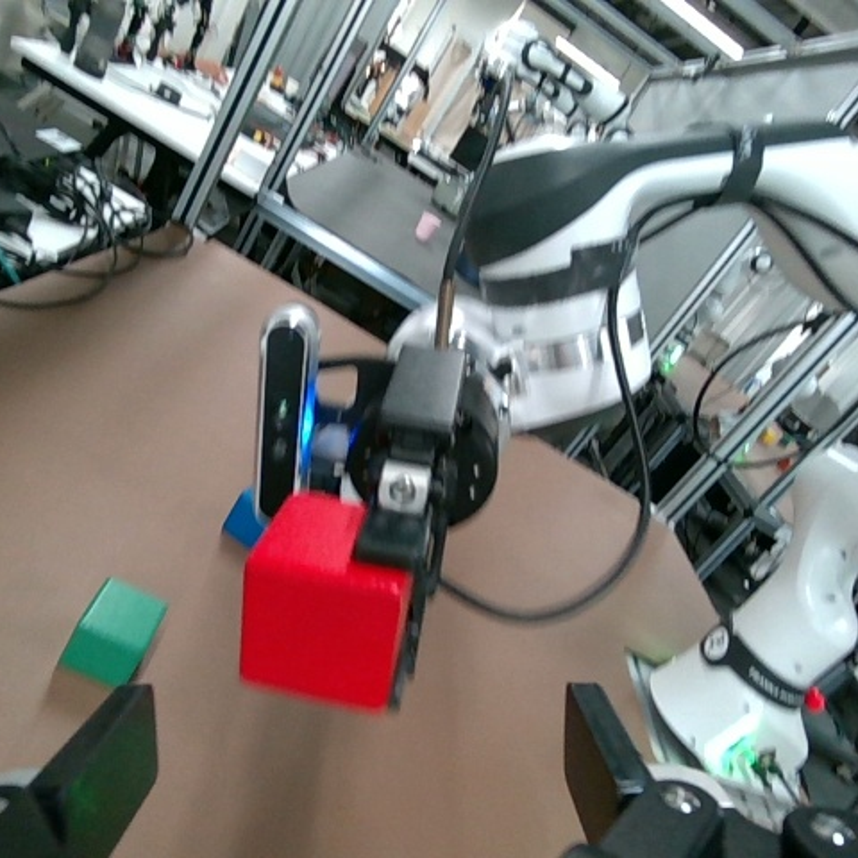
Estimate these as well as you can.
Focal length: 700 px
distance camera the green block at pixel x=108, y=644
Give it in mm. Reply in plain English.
The distance between the lens and the green block at pixel x=108, y=644 is 489 mm.

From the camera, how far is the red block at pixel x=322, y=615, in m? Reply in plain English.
The camera sees the red block at pixel x=322, y=615 at a depth of 0.282 m.

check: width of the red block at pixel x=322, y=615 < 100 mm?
Yes

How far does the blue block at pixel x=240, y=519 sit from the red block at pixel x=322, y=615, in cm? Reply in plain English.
Taking depth into account, the red block at pixel x=322, y=615 and the blue block at pixel x=240, y=519 are 45.3 cm apart.

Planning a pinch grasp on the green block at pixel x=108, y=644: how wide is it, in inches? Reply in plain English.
The span of the green block at pixel x=108, y=644 from edge to edge is 2.0 in.

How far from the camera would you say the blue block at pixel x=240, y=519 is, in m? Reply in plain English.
In this image, the depth of the blue block at pixel x=240, y=519 is roughly 0.714 m.

